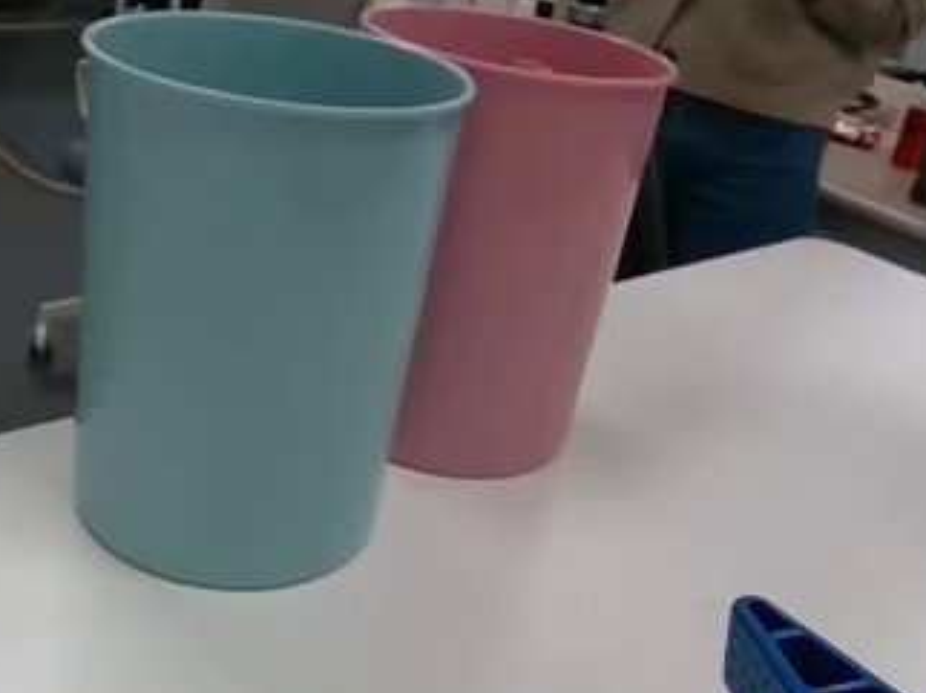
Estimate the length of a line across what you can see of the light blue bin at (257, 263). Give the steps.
Actual size ≈ 13.1 cm
Opposite edges: (83, 298), (416, 303)
Apparent size = √((416 − 83)² + (303 − 298)²) = 333 px
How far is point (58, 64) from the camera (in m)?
4.423
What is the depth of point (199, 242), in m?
0.396
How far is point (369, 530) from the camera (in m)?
0.512
